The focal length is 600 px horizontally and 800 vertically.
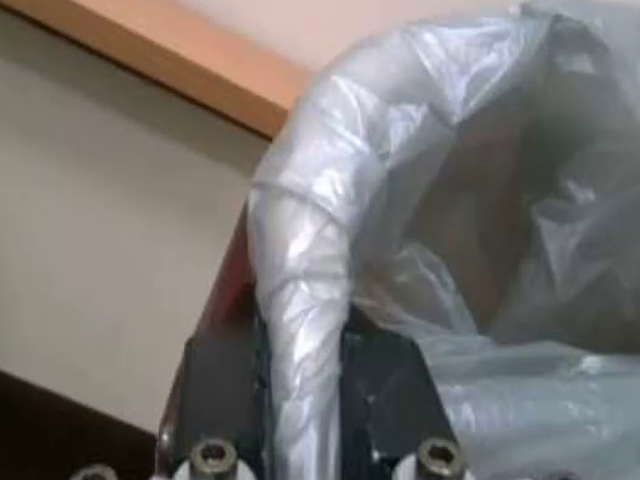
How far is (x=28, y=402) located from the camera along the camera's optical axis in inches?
25.28

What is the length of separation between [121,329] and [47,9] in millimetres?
127

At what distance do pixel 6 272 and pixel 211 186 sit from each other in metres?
0.116

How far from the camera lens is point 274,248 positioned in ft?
0.393

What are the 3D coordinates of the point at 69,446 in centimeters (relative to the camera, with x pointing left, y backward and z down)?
(27.9, -61.8, 17.1)

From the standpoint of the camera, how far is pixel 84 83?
28.4cm

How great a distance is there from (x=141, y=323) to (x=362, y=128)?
219mm

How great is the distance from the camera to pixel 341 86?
0.441 feet

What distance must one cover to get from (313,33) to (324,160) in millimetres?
512

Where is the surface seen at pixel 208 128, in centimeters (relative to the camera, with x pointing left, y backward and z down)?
(5.6, -29.5, -4.1)

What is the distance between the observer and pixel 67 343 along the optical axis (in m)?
0.312

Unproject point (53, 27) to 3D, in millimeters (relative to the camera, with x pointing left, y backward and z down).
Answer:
(127, -276, -76)

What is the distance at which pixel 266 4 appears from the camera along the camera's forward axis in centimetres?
60.7

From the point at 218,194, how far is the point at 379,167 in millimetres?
185

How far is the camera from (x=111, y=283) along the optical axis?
1.011ft

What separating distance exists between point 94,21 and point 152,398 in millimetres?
155

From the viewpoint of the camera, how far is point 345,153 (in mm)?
127

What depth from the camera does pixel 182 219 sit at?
0.305m
